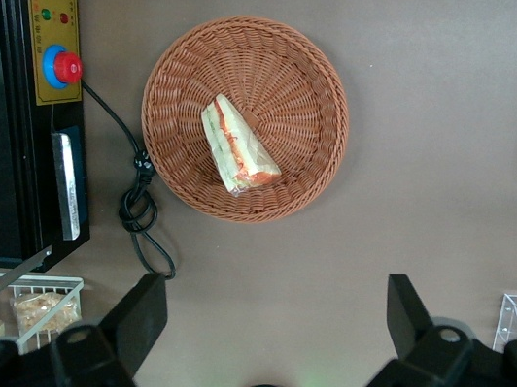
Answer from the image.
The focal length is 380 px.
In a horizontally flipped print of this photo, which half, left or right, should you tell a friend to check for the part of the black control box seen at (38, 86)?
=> right
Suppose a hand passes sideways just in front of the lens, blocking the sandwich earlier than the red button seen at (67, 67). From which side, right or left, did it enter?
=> right
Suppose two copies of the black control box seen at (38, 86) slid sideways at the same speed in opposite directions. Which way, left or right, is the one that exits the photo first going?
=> left
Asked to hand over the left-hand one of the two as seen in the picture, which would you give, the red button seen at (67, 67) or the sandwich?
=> the red button
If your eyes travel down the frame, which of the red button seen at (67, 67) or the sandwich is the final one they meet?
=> the sandwich
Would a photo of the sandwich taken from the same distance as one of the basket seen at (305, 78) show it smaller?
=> yes
